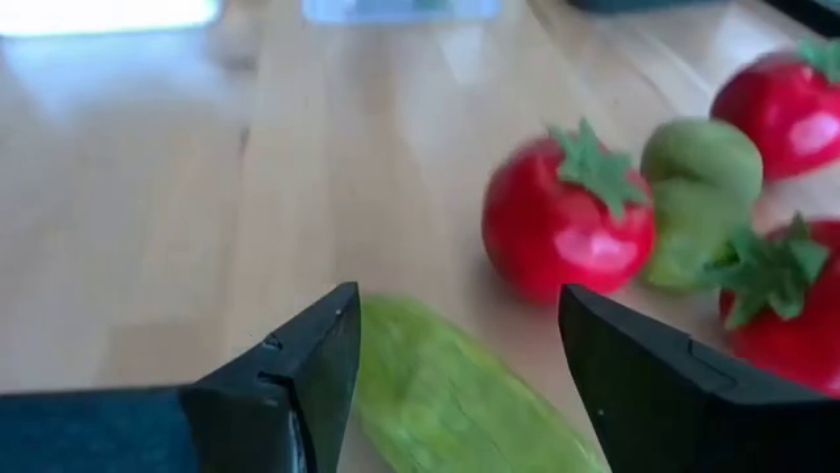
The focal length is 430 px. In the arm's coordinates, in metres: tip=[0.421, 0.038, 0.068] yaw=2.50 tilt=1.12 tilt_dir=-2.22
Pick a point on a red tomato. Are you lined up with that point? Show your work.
Red tomato: pixel (792, 347)
Spot straight below the gripper: (454, 361)
Offset right in the picture ≈ 0.112 m
Offset up in the picture ≈ 0.009 m
Picture right, in the arm's axes = (cos(yaw), sin(yaw)) = (cos(2.50), sin(2.50)) = (-0.801, 0.598)
Picture up, in the arm's axes = (-sin(yaw), cos(yaw)) = (-0.598, -0.801)
Move = offset right × picture right + offset up × picture up = 0.112 × (-0.801, 0.598) + 0.009 × (-0.598, -0.801) = (-0.095, 0.060) m
Target = tip + move = (0.421, 0.038) + (-0.095, 0.060) = (0.326, 0.098) m
Length of the move = √((-0.095)² + 0.060²) = 0.112 m
Lined up (within 0.02 m)? 0.112 ≥ 0.02, so no
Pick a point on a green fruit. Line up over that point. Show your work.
Green fruit: pixel (698, 150)
Spot straight below the gripper: (454, 361)
Offset right in the picture ≈ 0.126 m
Offset up in the picture ≈ 0.113 m
Picture right, in the arm's axes = (cos(yaw), sin(yaw)) = (cos(2.50), sin(2.50)) = (-0.801, 0.598)
Picture up, in the arm's axes = (-sin(yaw), cos(yaw)) = (-0.598, -0.801)
Move = offset right × picture right + offset up × picture up = 0.126 × (-0.801, 0.598) + 0.113 × (-0.598, -0.801) = (-0.168, -0.015) m
Target = tip + move = (0.421, 0.038) + (-0.168, -0.015) = (0.253, 0.023) m
Length of the move = √((-0.168)² + (-0.015)²) = 0.169 m
Already lined up (within 0.02 m)? 0.169 ≥ 0.02, so no
